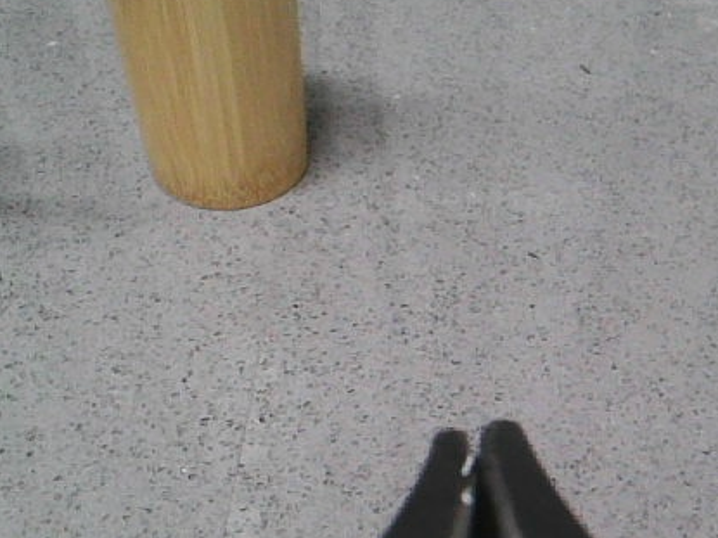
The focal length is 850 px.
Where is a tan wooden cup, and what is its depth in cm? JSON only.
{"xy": [236, 0], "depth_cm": 34.8}
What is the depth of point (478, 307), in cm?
39.2
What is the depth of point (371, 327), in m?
0.377
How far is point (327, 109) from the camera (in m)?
0.488
